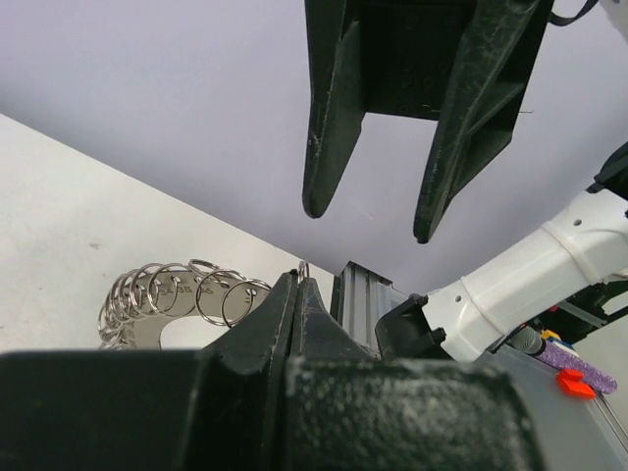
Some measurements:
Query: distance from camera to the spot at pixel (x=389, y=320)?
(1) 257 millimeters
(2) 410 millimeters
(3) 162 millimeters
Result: (2) 410 millimeters
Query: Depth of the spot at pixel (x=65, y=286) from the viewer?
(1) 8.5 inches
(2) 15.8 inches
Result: (2) 15.8 inches
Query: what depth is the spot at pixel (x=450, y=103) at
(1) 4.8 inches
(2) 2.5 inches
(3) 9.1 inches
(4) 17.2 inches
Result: (1) 4.8 inches
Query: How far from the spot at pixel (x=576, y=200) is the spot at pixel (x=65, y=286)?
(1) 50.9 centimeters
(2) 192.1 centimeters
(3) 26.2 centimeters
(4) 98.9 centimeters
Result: (1) 50.9 centimeters
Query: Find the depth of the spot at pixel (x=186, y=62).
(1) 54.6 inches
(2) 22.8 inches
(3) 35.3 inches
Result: (2) 22.8 inches
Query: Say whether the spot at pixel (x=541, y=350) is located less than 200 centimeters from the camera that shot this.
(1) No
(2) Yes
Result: (2) Yes
